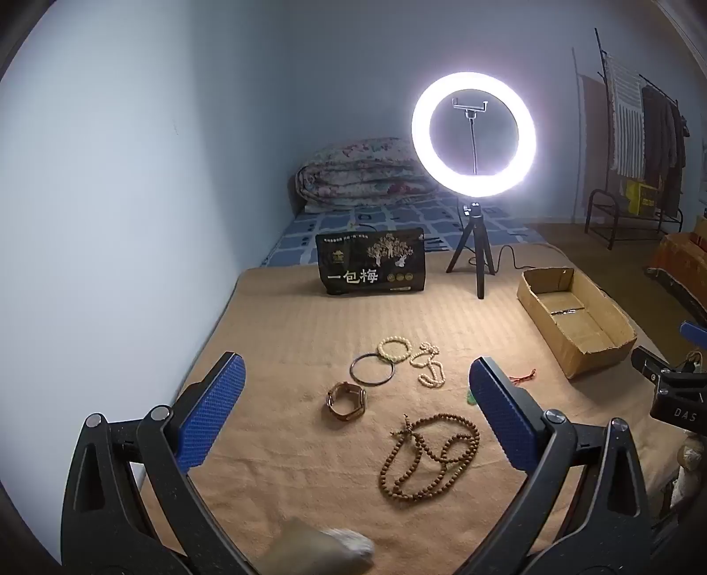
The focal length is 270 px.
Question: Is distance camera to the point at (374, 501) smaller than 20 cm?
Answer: No

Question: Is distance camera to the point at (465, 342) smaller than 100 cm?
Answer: Yes

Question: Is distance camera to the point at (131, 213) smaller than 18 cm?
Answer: No

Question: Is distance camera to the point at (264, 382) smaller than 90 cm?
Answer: Yes

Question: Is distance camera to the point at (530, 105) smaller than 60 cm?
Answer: No

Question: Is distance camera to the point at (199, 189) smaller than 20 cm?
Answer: No

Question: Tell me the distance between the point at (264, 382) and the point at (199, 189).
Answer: 45.3 cm

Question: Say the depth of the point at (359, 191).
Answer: 127.2 cm

